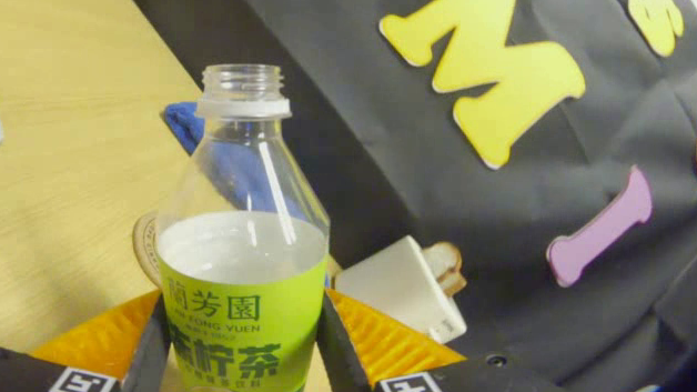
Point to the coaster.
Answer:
(147, 247)

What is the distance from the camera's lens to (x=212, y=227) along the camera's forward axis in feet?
0.33

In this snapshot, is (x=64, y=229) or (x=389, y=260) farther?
(x=389, y=260)

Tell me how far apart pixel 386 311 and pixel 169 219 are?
0.41 metres

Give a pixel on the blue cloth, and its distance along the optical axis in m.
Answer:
(183,122), 0.401 m

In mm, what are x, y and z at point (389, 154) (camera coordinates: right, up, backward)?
(74, 81, -639)

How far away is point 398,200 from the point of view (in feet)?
2.14

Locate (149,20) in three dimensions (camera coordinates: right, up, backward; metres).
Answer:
(-0.415, 0.426, -0.590)

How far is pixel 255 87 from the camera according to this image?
10.1 cm

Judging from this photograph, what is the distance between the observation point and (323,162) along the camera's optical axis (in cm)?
64.3

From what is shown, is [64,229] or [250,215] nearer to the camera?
[250,215]

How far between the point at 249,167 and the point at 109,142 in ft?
0.89

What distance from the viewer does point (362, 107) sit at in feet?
2.05

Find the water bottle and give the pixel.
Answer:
[243,283]

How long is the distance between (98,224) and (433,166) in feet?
1.80

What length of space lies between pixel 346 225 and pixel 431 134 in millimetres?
242

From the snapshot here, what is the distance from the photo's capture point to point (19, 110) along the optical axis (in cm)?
19.0

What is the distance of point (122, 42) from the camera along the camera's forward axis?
1.401ft

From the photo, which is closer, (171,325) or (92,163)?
(171,325)

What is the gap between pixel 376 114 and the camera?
2.059ft
